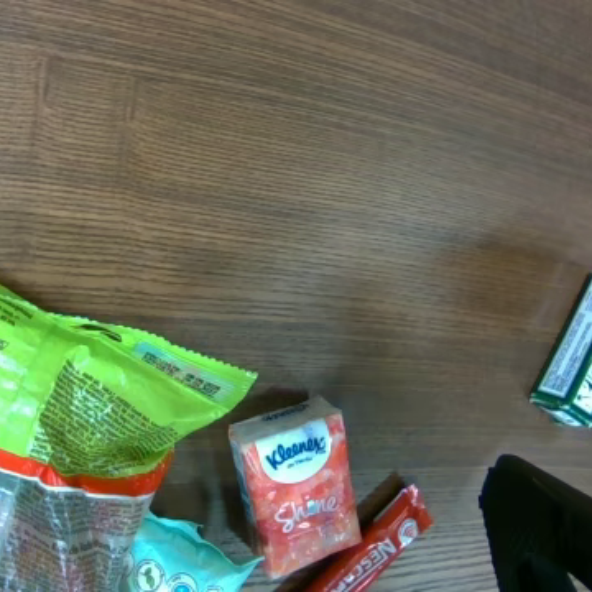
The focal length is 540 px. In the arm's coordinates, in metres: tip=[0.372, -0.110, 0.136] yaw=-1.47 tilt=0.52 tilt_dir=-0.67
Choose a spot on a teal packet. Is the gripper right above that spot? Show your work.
Teal packet: pixel (178, 564)
Where the gripper would land: (110, 362)
Gap right in the picture ≈ 0.032 m
Gap up in the picture ≈ -0.095 m
Picture right, in the arm's axes = (cos(yaw), sin(yaw)) = (cos(-1.47), sin(-1.47)) = (0.101, -0.995)
Picture up, in the arm's axes = (-sin(yaw), cos(yaw)) = (0.995, 0.101)
Move = gap right × picture right + gap up × picture up = 0.032 × (0.101, -0.995) + (-0.095) × (0.995, 0.101) = (-0.091, -0.041) m
Goal = tip + move = (0.372, -0.110) + (-0.091, -0.041) = (0.281, -0.151) m
Length of the move = √((-0.091)² + (-0.041)²) = 0.100 m
Lined up (within 0.02 m)? 0.100 ≥ 0.02, so no
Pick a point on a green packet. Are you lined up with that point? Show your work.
Green packet: pixel (58, 397)
Where the gripper would land: (110, 362)
Gap right in the picture ≈ -0.019 m
Gap up in the picture ≈ -0.010 m
Picture right, in the arm's axes = (cos(yaw), sin(yaw)) = (cos(-1.47), sin(-1.47)) = (0.101, -0.995)
Picture up, in the arm's axes = (-sin(yaw), cos(yaw)) = (0.995, 0.101)
Move = gap right × picture right + gap up × picture up = -0.019 × (0.101, -0.995) + (-0.010) × (0.995, 0.101) = (-0.012, 0.018) m
Goal = tip + move = (0.372, -0.110) + (-0.012, 0.018) = (0.360, -0.092) m
Length of the move = √((-0.012)² + 0.018²) = 0.022 m
Lined up (within 0.02 m)? 0.022 ≥ 0.02, so no
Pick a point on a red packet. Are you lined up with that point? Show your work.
Red packet: pixel (288, 443)
Where the gripper would land: (110, 362)
Gap right in the picture ≈ 0.083 m
Gap up in the picture ≈ -0.046 m
Picture right, in the arm's axes = (cos(yaw), sin(yaw)) = (cos(-1.47), sin(-1.47)) = (0.101, -0.995)
Picture up, in the arm's axes = (-sin(yaw), cos(yaw)) = (0.995, 0.101)
Move = gap right × picture right + gap up × picture up = 0.083 × (0.101, -0.995) + (-0.046) × (0.995, 0.101) = (-0.037, -0.087) m
Goal = tip + move = (0.372, -0.110) + (-0.037, -0.087) = (0.335, -0.197) m
Length of the move = √((-0.037)² + (-0.087)²) = 0.095 m
Lined up (within 0.02 m)? 0.095 ≥ 0.02, so no
